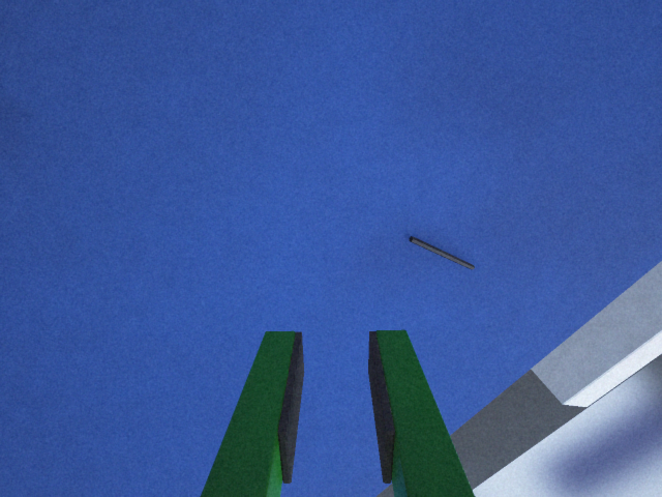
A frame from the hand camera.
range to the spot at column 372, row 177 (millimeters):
146
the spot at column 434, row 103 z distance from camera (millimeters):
135
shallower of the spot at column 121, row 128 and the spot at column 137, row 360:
spot at column 121, row 128
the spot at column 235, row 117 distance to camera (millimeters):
115
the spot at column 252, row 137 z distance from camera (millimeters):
120
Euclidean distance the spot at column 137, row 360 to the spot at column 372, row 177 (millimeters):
146
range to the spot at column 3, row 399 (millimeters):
154
